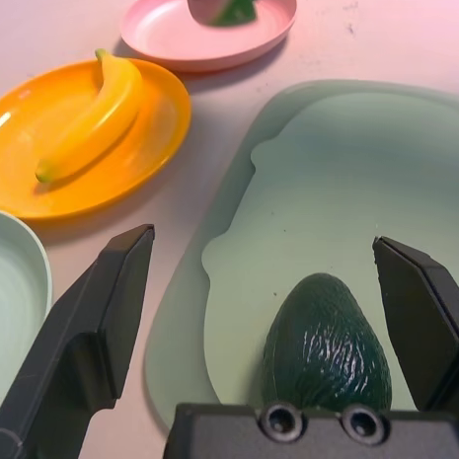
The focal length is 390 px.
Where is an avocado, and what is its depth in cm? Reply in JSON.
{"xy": [325, 362], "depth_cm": 14.8}
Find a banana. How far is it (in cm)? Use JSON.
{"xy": [95, 130], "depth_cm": 31.0}
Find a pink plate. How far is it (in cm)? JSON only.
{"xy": [158, 27], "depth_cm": 45.2}
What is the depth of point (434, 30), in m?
0.392
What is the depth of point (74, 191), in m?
0.300
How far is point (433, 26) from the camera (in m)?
0.396
